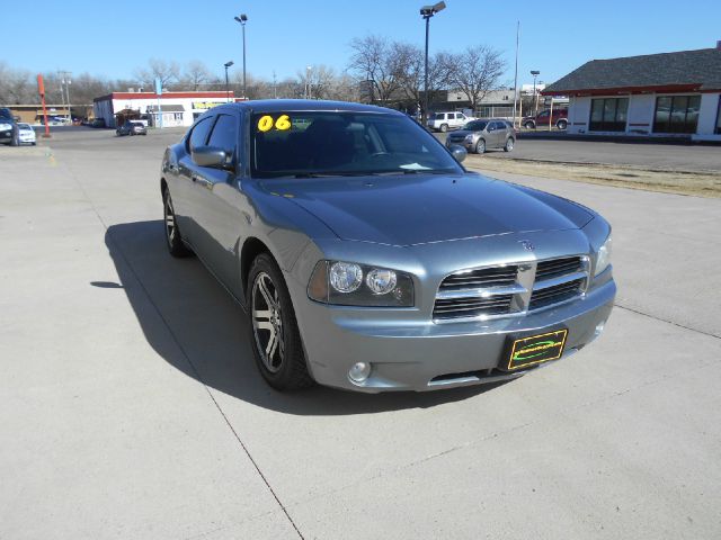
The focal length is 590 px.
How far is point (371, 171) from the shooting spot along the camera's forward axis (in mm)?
3973

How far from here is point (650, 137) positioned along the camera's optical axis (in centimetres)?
3928

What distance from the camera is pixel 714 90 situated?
35344 millimetres

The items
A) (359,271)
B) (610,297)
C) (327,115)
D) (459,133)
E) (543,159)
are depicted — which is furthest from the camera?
(459,133)

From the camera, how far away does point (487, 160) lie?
21.1 meters

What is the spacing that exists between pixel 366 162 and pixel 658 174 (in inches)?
564

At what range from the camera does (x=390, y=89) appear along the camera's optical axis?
68625 millimetres

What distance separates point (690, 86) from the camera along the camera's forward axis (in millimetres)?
37031

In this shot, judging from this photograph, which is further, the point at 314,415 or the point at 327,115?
the point at 327,115

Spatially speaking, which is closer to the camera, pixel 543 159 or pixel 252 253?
pixel 252 253

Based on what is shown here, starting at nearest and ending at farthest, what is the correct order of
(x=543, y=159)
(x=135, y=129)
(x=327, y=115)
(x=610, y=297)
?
(x=610, y=297), (x=327, y=115), (x=543, y=159), (x=135, y=129)

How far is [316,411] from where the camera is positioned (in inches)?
121

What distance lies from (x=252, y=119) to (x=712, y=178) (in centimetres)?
1475

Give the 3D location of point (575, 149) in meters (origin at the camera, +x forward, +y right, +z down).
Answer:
(29.11, 10.59, -5.97)

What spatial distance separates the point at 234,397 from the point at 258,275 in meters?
0.68

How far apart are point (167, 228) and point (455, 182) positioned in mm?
3690

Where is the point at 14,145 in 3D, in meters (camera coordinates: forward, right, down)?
(26.27, -15.42, -5.54)

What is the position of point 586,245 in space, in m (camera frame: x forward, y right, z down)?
(3.08, 1.18, -0.13)

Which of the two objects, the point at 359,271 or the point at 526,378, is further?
the point at 526,378

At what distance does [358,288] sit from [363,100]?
74541mm

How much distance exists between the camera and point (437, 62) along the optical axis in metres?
70.4

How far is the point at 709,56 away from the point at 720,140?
910 centimetres

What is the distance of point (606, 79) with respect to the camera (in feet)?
143
